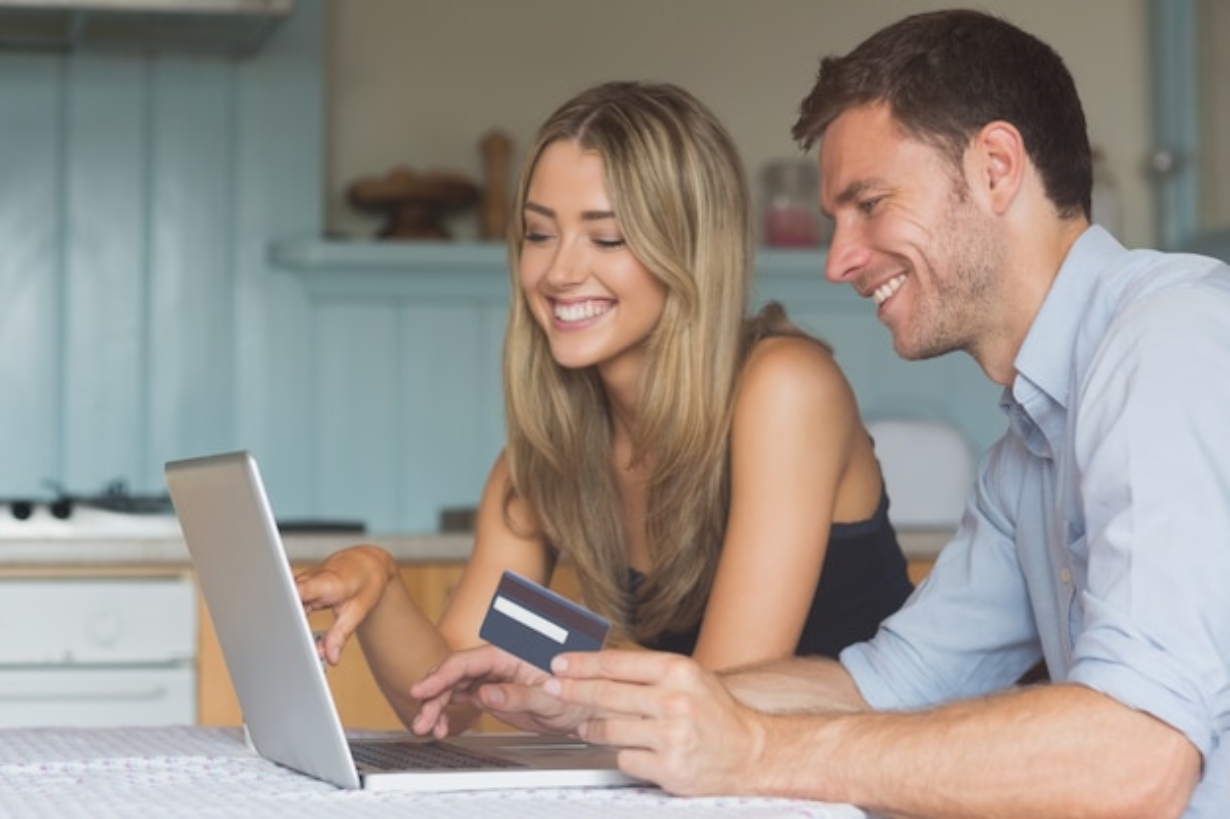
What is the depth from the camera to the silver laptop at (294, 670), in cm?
233.3
